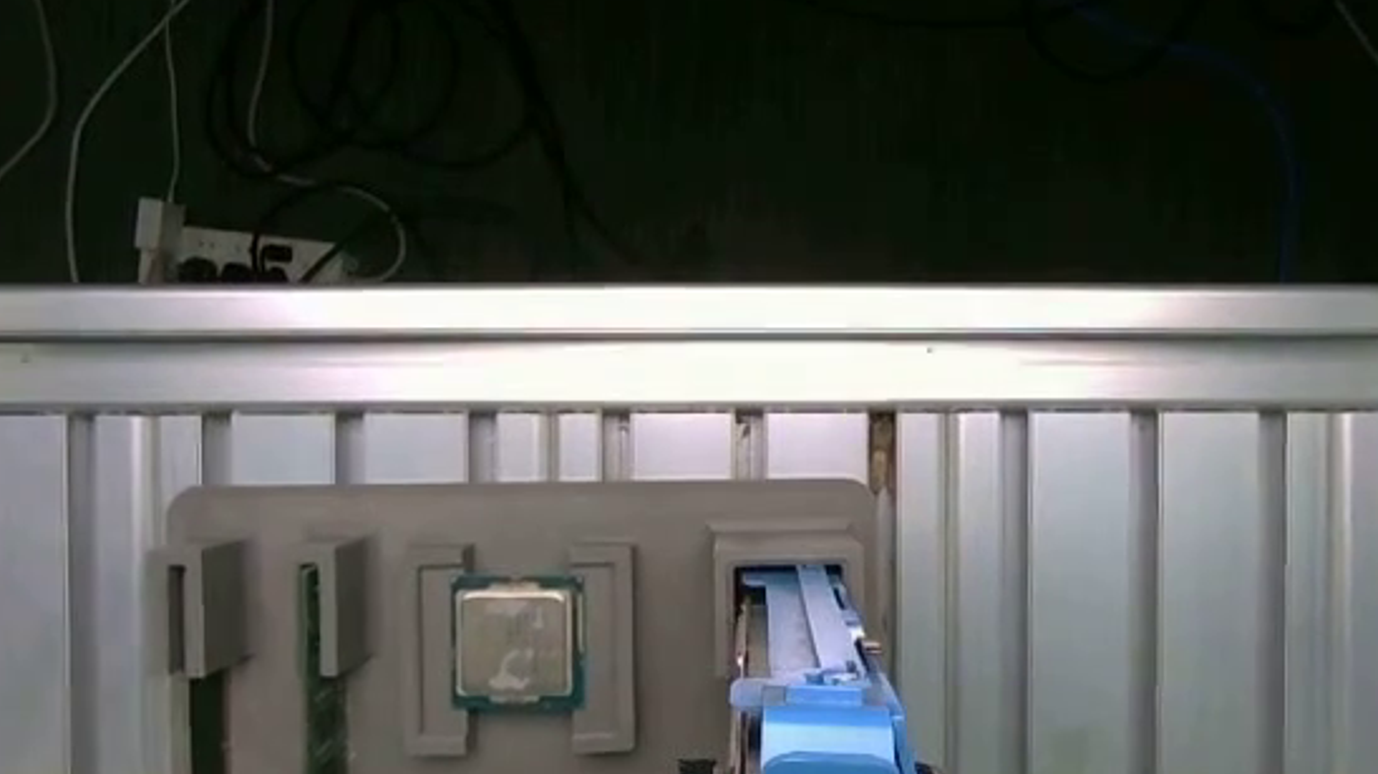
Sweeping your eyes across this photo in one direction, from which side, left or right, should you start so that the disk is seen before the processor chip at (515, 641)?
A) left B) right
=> B
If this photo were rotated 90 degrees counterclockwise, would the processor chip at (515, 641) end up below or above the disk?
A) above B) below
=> B
